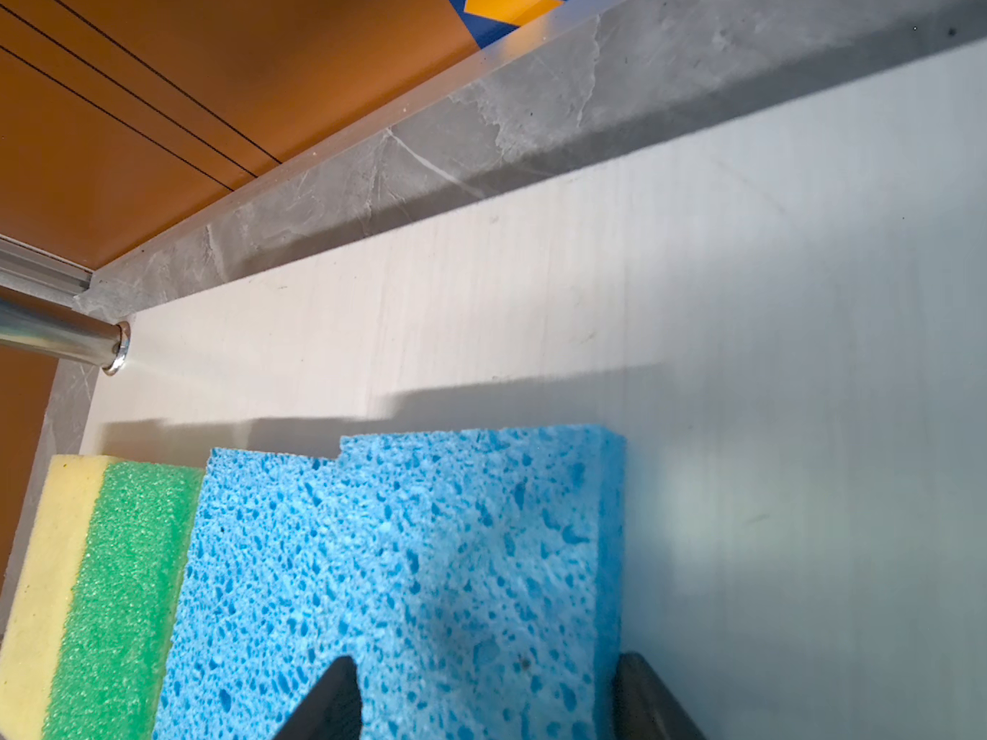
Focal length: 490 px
the yellow sponge at (20, 691) camera depth ... 0.211 m
finger-to-blue sponge at (427, 556) gap ... 0.029 m
the yellow sponge at (20, 691) L-R distance from jaws ... left 0.201 m
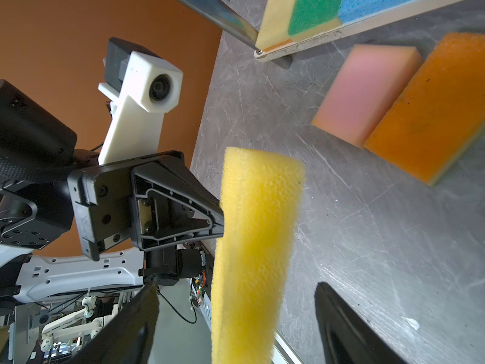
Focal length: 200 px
the pink sponge at (379, 69) camera depth ... 0.220 m
finger-to-orange sponge at (476, 72) gap ... 0.247 m
the pink sponge at (379, 69) L-R distance from jaws ... right 0.158 m
